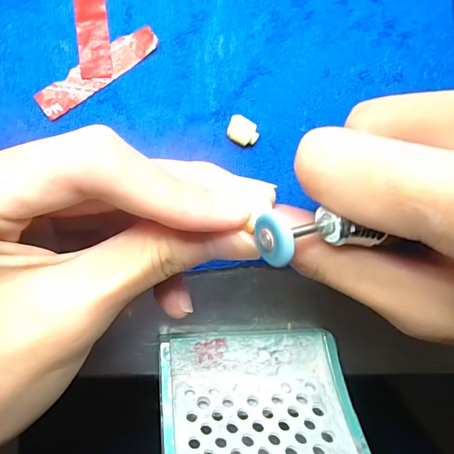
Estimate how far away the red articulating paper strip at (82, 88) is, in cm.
17.9
